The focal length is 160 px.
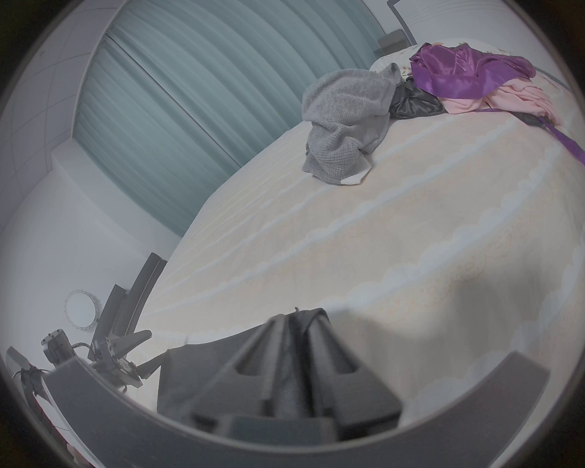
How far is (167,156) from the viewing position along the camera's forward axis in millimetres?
1260

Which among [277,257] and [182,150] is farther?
[182,150]

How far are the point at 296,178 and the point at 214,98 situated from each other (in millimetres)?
1331

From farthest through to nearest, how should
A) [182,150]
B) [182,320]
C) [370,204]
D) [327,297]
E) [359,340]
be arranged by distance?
[182,150] → [182,320] → [370,204] → [327,297] → [359,340]

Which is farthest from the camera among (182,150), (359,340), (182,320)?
(182,150)

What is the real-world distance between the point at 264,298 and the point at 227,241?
0.673 ft

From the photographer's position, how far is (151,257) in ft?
5.629

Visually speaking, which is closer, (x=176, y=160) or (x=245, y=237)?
(x=245, y=237)

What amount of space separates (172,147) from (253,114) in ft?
2.948

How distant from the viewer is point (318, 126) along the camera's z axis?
19.5 cm

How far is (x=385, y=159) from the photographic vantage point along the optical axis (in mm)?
172

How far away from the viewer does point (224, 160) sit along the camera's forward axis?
4.412 ft

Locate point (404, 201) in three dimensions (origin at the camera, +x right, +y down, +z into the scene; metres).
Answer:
(0.101, -0.030, 0.122)

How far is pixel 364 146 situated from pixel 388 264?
0.173 meters

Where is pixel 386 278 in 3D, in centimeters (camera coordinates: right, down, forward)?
(6.6, 3.1, 9.8)

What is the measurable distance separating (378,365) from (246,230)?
277mm

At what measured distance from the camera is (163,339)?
259mm

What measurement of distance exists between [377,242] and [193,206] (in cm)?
211.2

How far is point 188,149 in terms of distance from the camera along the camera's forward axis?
1239 millimetres

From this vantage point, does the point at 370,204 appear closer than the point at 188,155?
Yes

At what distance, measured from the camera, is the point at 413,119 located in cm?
18.6

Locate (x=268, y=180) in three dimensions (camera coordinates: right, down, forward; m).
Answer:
(-0.064, -0.143, 0.408)

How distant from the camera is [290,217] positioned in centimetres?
22.3
